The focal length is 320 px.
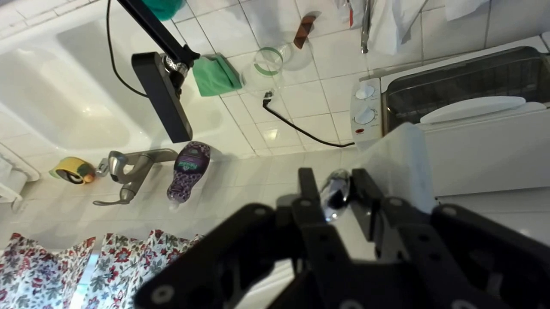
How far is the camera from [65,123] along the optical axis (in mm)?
1283

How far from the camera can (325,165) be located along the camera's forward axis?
93.0 centimetres

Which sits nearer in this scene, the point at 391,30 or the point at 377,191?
the point at 377,191

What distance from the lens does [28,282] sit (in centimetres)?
95.1

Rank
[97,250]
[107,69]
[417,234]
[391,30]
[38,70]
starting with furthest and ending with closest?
[38,70], [107,69], [97,250], [391,30], [417,234]

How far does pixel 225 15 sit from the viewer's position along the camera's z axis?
0.67 m

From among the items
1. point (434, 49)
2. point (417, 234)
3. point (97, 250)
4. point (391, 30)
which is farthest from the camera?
point (97, 250)

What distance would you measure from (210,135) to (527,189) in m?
0.84

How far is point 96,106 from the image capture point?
1307 mm

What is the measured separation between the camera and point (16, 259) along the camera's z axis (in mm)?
1035

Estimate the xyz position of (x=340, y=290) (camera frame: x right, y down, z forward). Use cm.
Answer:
(1.5, 3.2, 7.4)

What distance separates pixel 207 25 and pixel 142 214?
0.69m

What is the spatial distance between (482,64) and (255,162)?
672mm

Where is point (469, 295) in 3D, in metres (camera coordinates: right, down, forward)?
(0.044, 0.032, 0.073)

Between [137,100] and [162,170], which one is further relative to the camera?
[162,170]

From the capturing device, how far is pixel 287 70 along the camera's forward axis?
2.485 ft

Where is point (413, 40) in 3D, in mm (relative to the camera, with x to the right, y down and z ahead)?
(280, -235, 644)

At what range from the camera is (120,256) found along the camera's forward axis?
89.3cm

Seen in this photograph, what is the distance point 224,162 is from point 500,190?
79.1cm

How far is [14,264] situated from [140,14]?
1.01 meters

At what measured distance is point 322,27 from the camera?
0.65 meters

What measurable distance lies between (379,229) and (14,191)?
1.74m
